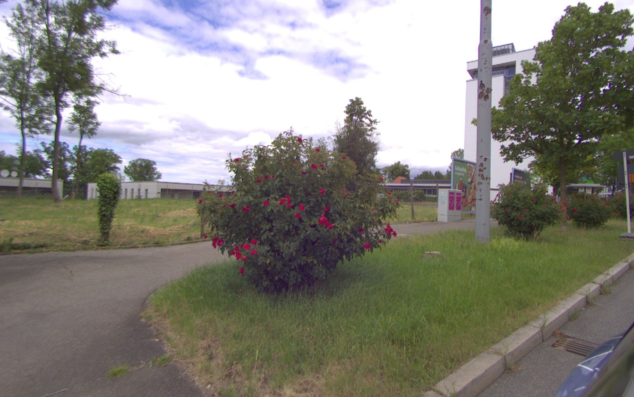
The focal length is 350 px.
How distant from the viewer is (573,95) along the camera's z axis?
540 inches

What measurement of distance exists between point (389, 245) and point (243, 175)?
4443mm

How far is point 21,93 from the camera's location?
22526 mm

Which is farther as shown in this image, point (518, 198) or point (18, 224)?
point (518, 198)

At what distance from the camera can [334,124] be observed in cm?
4773

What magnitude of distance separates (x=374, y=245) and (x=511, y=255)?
2.71m

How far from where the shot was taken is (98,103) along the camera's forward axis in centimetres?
2595

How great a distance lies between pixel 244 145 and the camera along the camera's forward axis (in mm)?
5101

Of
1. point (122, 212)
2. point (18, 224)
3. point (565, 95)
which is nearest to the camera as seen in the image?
point (18, 224)

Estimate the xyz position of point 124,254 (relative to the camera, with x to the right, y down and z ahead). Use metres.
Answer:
(-3.94, 1.10, 7.05)

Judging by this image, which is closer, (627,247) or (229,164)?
(229,164)

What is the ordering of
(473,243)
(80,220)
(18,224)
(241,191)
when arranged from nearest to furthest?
1. (241,191)
2. (473,243)
3. (18,224)
4. (80,220)

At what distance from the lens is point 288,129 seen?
406cm

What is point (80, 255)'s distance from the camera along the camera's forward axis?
6686mm

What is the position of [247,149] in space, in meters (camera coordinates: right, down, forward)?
(-0.96, -0.65, 4.77)

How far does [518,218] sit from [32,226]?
42.9 feet

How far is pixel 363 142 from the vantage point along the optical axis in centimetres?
5186

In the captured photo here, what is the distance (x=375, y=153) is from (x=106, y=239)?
45.3m

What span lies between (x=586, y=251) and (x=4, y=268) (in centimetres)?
1106

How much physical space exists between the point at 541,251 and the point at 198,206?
7.64 meters

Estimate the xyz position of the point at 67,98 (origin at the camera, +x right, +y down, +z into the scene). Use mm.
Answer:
(-13746, -5282, 18790)

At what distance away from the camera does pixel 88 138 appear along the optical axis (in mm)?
26932

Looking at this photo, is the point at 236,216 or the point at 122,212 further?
the point at 122,212
